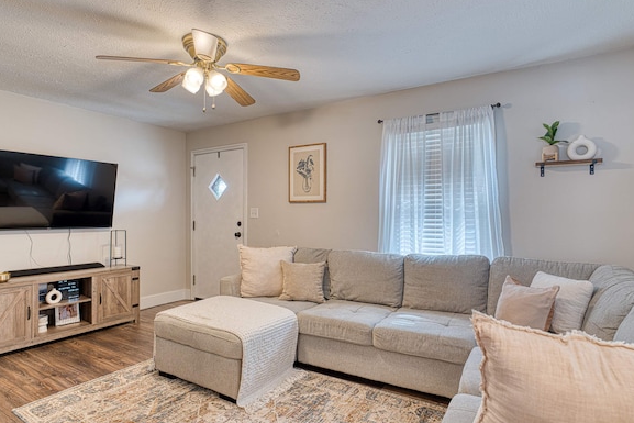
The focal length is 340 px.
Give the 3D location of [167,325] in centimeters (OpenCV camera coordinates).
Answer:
(-108, 83, 244)

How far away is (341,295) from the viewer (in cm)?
308

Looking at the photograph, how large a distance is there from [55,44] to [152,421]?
2.58m

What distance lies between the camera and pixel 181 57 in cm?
259

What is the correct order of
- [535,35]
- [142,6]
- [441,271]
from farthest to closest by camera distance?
1. [441,271]
2. [535,35]
3. [142,6]

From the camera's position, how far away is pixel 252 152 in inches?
168

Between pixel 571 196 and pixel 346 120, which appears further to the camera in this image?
pixel 346 120

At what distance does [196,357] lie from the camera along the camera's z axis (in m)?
2.31

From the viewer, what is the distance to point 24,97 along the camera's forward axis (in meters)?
3.37

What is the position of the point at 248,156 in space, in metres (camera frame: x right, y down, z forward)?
(-0.86, -0.69, 4.30)

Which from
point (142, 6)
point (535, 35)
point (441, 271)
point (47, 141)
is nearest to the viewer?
point (142, 6)

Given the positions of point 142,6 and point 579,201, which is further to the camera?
point 579,201

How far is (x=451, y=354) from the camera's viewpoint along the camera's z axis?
211 cm

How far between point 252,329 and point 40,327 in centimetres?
237

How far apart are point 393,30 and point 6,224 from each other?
12.2ft

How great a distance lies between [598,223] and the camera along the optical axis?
253cm

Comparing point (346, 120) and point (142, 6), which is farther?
point (346, 120)

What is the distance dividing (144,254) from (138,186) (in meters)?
0.88

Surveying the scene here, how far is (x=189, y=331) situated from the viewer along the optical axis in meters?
2.32

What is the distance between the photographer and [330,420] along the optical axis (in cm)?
201

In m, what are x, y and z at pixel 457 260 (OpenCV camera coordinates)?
(1.13, 0.40, 2.74)

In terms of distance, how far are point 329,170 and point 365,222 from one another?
0.69 m

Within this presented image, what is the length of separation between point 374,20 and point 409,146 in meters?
1.35
